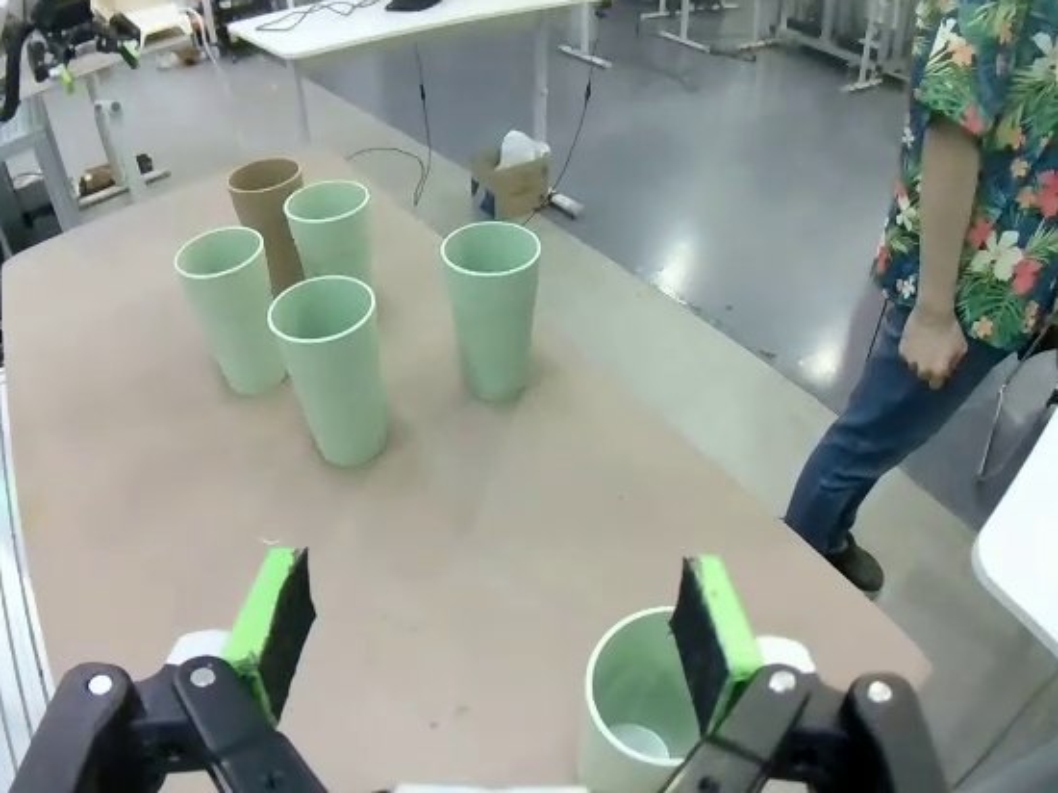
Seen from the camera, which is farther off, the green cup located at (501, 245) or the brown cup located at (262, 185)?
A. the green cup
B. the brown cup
B
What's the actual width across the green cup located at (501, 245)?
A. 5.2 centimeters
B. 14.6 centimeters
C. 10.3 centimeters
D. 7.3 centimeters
D
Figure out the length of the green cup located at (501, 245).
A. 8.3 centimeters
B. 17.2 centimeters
B
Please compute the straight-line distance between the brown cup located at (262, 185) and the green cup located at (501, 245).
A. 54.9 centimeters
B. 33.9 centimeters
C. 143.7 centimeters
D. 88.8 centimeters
B
